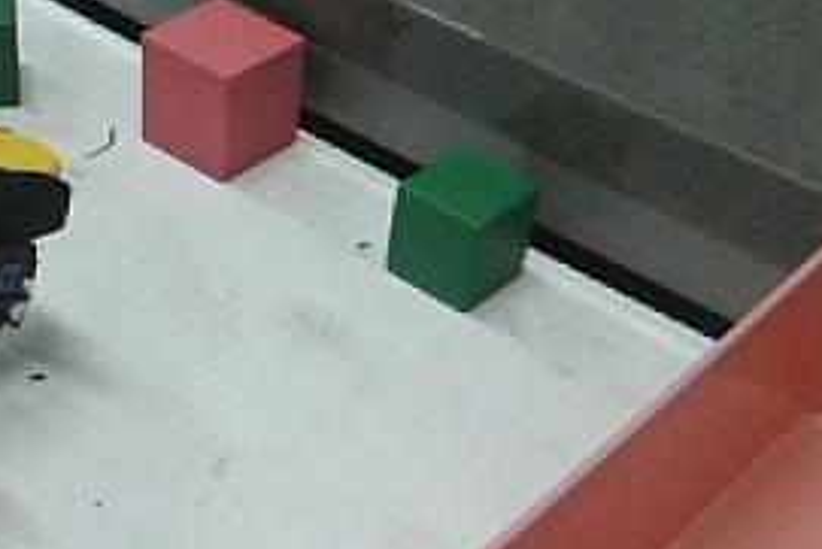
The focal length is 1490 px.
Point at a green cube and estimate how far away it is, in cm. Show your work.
Pixel: (465, 210)
Edge pixels: (429, 291), (489, 162)
Apparent span = √((489 − 429)² + (291 − 162)²) = 142 px
Real span ≈ 6.5 cm
Depth = focal length × real span ÷ apparent span = 1490 × 6.5 ÷ 142 = 68.2 cm
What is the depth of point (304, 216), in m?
0.75
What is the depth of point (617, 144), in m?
0.67
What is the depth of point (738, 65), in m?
0.68
